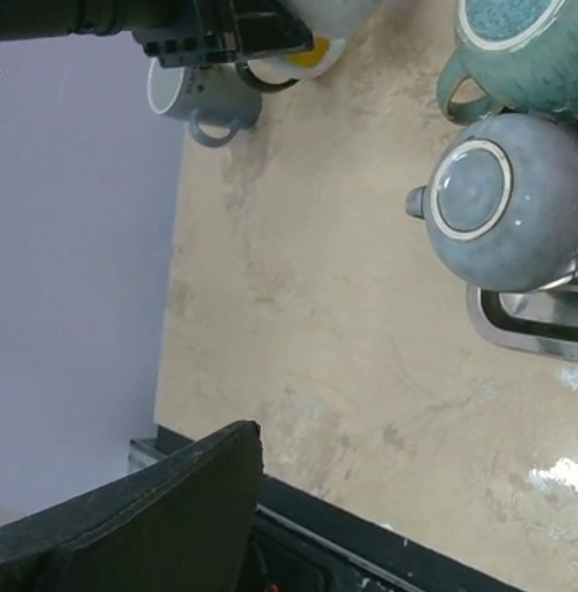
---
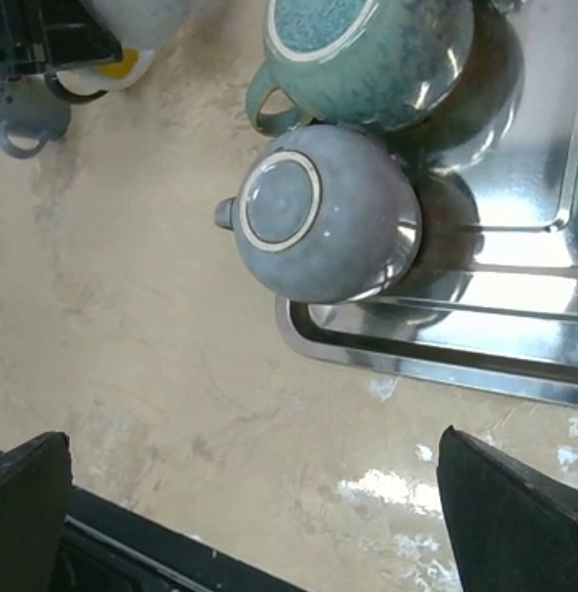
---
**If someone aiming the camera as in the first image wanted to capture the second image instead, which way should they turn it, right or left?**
right

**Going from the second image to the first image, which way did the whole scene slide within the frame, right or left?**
right

